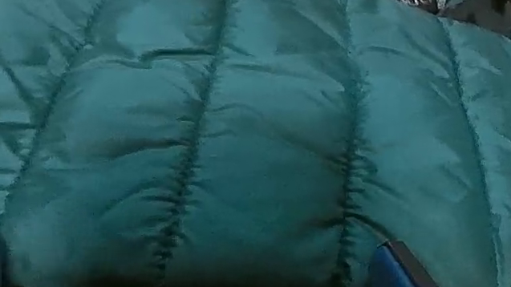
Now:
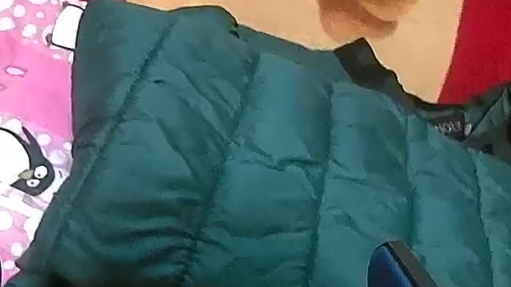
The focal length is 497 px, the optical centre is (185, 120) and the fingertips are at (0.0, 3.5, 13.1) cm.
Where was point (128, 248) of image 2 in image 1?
out of view
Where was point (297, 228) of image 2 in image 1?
[164, 141]
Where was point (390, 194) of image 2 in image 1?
[318, 82]
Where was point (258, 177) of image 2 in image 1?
[111, 81]
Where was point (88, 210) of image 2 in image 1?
out of view
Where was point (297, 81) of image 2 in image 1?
out of view
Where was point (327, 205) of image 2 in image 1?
[217, 106]
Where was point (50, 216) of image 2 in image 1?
out of view
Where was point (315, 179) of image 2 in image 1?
[198, 73]
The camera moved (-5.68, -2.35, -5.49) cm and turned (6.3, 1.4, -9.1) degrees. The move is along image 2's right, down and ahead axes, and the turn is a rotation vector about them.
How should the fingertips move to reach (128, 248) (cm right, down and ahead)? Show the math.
Same point in image 1: out of view, so can't triangulate
Estimated depth ≈ 17.7 cm
Right of the camera ≈ -2.1 cm
Down from the camera ≈ 4.7 cm
Offset = (right, down, depth) − fingertips = (-2.1, 4.7, 17.7) − (0.0, 3.5, 13.1) = (-2.1, 1.2, 4.6) cm
If I closed now, would that point be between the fingertips? no
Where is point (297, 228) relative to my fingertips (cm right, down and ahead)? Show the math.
Same point in image 1: (164, 141)
Lens distortion: small
With the camera's turn undone = (164, 141) rotated by (-6.3, -1.4, 9.1) degrees = (144, 191)
Shift in x = 144 − 297 = -153 px
Pixels from centre = 144 − 185 = -41 px
Depth = (focal length × move right − pixels from centre × move ahead) ÷ shift = (497 × (-5.68) − (-41) × (-5.49)) ÷ (-153) = (-2822.96 − 225.09) ÷ (-153) = -3048.05 ÷ (-153) = 19.9 cm
Right of the camera ≈ 4.6 cm
Down from the camera ≈ 4.5 cm
Offset = (right, down, depth) − fingertips = (4.6, 4.5, 19.9) − (0.0, 3.5, 13.1) = (4.6, 1.0, 6.8) cm
If I closed now, would that point be between the fingertips? no
